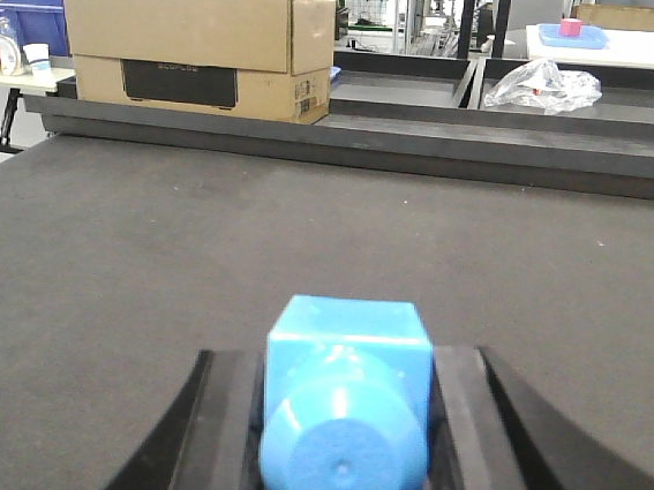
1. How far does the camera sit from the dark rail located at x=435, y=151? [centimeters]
~102.0cm
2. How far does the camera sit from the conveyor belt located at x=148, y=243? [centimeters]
~85.6cm
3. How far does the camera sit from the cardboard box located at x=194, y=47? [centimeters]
~107.9cm
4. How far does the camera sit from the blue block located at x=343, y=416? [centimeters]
~9.1cm
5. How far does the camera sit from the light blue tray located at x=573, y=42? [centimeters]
~213.7cm
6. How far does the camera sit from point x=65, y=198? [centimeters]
~98.2cm
